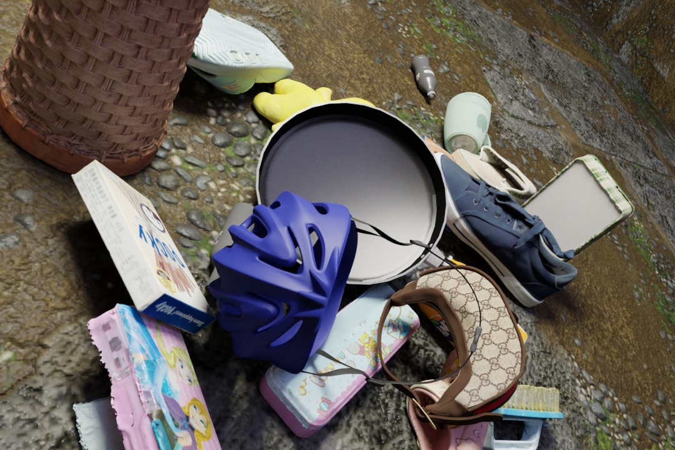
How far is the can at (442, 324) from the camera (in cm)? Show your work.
Edges: (447, 256), (525, 342)
Real size across the view ≈ 14.4 cm
Size in pixels = √((525 - 447)² + (342 - 256)²) = 116 px
Focal length ≈ 570 px
Depth = focal length × real size / size in pixels = 570 × 14.4 / 116 = 70.8 cm
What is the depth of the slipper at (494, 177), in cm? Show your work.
Edges: (459, 148), (529, 198)
Real size across the view ≈ 14.6 cm
Size in pixels = √((529 - 459)² + (198 - 148)²) = 86 px
Depth = focal length × real size / size in pixels = 570 × 14.6 / 86 = 96.8 cm
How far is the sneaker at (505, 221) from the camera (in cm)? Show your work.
Edges: (434, 153), (566, 285)
Real size across the view ≈ 27.0 cm
Size in pixels = √((566 - 434)² + (285 - 153)²) = 187 px
Depth = focal length × real size / size in pixels = 570 × 27.0 / 187 = 82.3 cm
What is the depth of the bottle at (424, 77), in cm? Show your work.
Edges: (417, 55), (432, 99)
Real size across the view ≈ 9.0 cm
Size in pixels = √((432 - 417)² + (99 - 55)²) = 46 px
Depth = focal length × real size / size in pixels = 570 × 9.0 / 46 = 111.5 cm
